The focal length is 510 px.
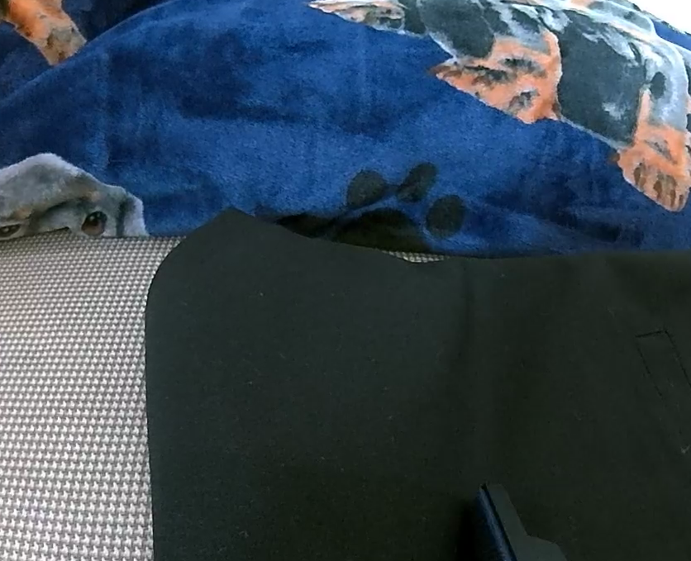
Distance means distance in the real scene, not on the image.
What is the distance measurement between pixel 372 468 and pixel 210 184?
0.143 meters

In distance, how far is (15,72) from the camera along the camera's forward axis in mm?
204

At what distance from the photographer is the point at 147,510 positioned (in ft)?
0.419

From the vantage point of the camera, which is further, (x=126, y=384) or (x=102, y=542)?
(x=126, y=384)

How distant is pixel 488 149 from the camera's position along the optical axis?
0.223m

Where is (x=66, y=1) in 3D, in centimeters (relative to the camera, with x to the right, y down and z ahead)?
(-15.8, -16.6, 22.7)

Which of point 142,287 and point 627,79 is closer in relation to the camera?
point 142,287

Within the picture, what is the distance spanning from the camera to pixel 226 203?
8.50 inches

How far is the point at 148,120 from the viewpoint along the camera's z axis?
0.649 ft

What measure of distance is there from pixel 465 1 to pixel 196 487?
258 mm

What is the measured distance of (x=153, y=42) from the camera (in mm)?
199

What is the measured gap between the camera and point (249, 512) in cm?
10.1

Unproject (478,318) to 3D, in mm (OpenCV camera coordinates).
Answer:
(46, 13, 172)

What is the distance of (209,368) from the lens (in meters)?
0.132

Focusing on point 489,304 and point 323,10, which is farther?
point 323,10

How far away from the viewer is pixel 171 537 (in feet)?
0.299

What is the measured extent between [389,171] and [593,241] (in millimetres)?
115

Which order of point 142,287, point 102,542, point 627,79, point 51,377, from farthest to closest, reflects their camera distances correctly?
point 627,79
point 142,287
point 51,377
point 102,542

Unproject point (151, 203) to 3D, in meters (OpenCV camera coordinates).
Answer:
(-0.086, -0.036, 0.215)

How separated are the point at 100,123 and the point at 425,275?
151 mm

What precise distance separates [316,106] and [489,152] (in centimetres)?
8.1

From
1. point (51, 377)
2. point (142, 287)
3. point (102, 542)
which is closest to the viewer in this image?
point (102, 542)

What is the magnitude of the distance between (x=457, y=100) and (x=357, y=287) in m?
0.107
